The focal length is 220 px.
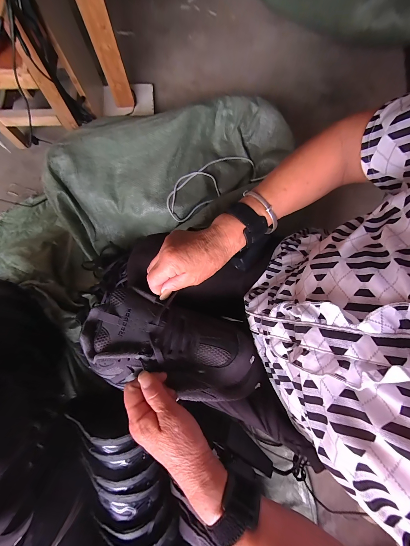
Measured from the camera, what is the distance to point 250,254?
0.33 metres

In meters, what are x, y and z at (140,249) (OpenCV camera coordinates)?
(-0.101, -0.036, 0.345)

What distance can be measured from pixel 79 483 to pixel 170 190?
0.79 meters

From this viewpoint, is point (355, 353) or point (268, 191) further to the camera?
point (268, 191)

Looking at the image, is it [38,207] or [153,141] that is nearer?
[153,141]

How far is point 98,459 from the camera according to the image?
51.4cm

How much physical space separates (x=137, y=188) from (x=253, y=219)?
1.588ft

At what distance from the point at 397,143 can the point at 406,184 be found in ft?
0.14

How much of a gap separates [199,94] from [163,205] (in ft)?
2.11

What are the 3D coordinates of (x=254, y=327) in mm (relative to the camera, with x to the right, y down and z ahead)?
(70, 77, 310)

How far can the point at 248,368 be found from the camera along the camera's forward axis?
287 mm

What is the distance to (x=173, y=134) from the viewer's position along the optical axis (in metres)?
0.65

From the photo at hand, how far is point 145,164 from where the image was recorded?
0.64 meters

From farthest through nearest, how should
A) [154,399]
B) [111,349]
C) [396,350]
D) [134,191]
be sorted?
[134,191] → [111,349] → [154,399] → [396,350]

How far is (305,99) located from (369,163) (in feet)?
3.84

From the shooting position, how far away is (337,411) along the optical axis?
0.17 meters

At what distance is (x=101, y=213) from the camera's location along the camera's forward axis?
694mm

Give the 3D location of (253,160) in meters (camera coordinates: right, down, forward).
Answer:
(0.155, -0.362, 0.707)

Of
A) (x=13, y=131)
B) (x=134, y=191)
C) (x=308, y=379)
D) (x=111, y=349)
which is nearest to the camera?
(x=308, y=379)

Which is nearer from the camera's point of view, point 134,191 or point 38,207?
point 134,191

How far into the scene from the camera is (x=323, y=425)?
184 mm

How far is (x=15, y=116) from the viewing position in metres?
0.73

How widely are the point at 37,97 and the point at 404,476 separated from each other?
1066 millimetres
